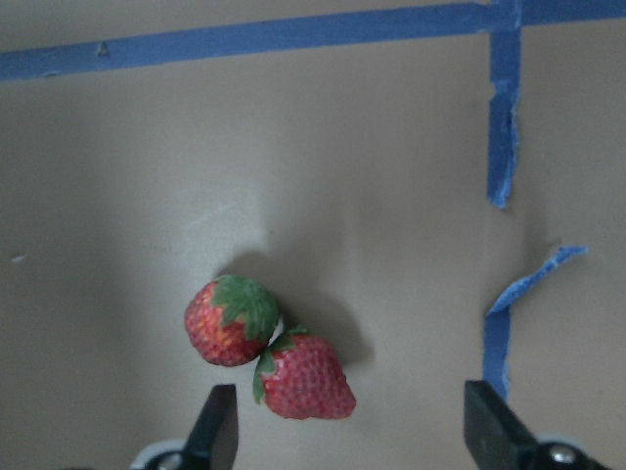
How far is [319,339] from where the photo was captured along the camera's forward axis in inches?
6.57

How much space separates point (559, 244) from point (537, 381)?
55 millimetres

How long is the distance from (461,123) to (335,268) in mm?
68

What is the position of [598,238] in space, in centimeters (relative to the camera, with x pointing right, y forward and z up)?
(10.1, 16.1, -0.1)

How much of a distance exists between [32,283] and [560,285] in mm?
206

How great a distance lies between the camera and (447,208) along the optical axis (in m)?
0.163

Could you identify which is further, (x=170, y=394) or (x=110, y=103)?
(x=170, y=394)

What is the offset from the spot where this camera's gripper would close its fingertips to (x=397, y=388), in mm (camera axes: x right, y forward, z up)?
(21, 21, -3)

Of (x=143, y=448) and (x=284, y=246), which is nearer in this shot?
(x=284, y=246)

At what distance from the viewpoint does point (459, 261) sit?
0.548 feet

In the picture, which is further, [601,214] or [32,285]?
[32,285]

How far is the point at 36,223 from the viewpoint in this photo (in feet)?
0.584

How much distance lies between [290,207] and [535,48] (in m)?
0.098

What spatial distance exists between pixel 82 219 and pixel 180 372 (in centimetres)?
7.3

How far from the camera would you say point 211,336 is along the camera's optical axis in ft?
0.499

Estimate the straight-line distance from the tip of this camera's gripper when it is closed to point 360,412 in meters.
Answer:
0.030

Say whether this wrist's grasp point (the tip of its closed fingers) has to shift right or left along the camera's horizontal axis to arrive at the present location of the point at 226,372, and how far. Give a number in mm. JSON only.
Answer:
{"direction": "left", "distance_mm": 48}

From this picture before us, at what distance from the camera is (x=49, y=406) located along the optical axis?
0.199 metres

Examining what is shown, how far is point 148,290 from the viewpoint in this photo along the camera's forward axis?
18.1 cm

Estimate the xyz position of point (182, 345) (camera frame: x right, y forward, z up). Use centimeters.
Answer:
(-5.4, 18.6, -4.4)

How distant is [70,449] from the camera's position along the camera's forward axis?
0.668ft

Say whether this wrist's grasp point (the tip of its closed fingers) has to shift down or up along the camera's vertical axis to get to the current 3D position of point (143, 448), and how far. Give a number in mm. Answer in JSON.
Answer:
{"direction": "down", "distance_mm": 36}

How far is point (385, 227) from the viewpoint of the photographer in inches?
6.54

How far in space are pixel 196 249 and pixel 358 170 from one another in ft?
0.225

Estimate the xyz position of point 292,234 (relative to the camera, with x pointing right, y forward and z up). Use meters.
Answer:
(-0.008, 0.170, 0.001)
